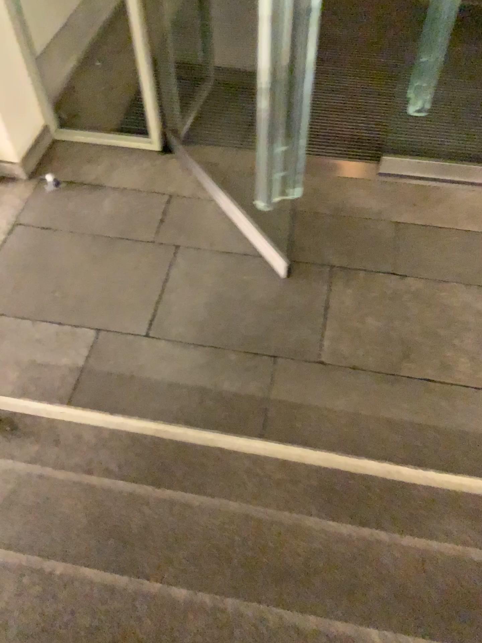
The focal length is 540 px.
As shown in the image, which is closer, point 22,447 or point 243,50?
point 22,447

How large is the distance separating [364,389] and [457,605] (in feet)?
2.94

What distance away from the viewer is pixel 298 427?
6.89 ft

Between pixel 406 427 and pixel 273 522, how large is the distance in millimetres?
783

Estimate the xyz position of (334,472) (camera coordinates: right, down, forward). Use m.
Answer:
(0.32, 0.54, 1.85)

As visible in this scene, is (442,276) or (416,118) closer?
(442,276)

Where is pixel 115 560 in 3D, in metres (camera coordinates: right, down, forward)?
(-0.35, 0.69, 1.51)

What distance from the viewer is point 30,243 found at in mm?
2725

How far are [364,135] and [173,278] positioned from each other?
1539mm

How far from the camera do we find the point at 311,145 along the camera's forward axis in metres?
3.15

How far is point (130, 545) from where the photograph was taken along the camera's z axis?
1.54m

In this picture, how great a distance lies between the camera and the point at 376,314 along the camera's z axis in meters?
2.44

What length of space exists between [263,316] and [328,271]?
0.42m

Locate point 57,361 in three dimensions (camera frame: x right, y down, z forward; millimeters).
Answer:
(-779, 200, 2295)

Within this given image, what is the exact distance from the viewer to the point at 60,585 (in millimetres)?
1349

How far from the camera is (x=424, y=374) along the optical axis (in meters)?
2.24

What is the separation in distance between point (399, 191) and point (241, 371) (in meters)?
1.42

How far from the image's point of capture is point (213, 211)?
2.84 metres

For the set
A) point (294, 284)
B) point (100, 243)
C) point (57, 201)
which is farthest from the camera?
point (57, 201)

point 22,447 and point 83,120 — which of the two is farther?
point 83,120

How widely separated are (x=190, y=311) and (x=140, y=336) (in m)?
0.25

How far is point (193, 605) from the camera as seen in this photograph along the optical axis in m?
1.32

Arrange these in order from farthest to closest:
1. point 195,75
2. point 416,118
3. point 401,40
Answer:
point 401,40
point 195,75
point 416,118
